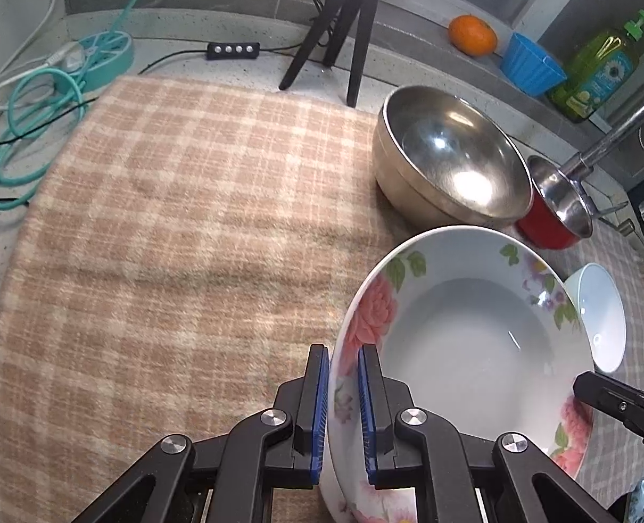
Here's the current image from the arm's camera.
From the camera's viewpoint, is the surface at column 393, row 406 closer in than the surface at column 500, row 75?
=> Yes.
How far from the camera would you say the surface at column 84, row 320 is? Reply in plain English.
=> The depth of the surface at column 84, row 320 is 16.9 cm.
From the camera's point of view, is the surface at column 324, row 114 more than 70 cm away?
=> No.
